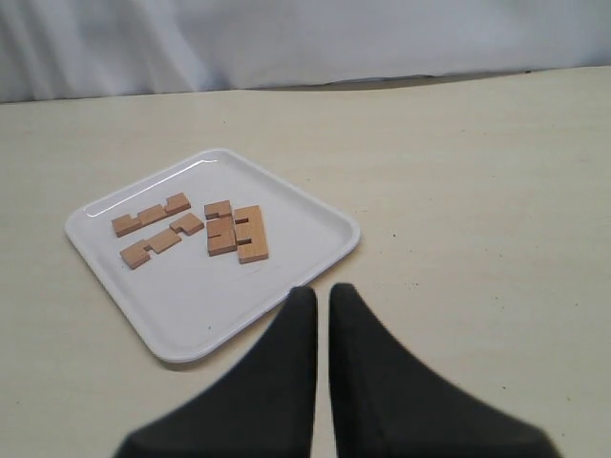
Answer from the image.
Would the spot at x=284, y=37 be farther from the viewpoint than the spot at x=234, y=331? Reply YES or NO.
YES

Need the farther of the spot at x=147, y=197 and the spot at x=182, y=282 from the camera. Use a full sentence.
Seen from the camera, of the spot at x=147, y=197 and the spot at x=182, y=282 the further one is the spot at x=147, y=197.

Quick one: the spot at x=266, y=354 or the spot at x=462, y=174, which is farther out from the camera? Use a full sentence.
Comparing the spot at x=462, y=174 with the spot at x=266, y=354, the object at greater depth is the spot at x=462, y=174.

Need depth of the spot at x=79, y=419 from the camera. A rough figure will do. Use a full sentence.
The estimated depth of the spot at x=79, y=419 from the camera is 31cm.

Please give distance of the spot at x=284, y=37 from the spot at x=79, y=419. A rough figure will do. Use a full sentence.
The distance from the spot at x=284, y=37 to the spot at x=79, y=419 is 54cm.

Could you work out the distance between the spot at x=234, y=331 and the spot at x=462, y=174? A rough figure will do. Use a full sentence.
Between the spot at x=234, y=331 and the spot at x=462, y=174, the distance is 28cm.

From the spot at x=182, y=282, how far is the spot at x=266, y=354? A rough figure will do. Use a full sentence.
The distance separating the spot at x=182, y=282 and the spot at x=266, y=354 is roughly 33cm.

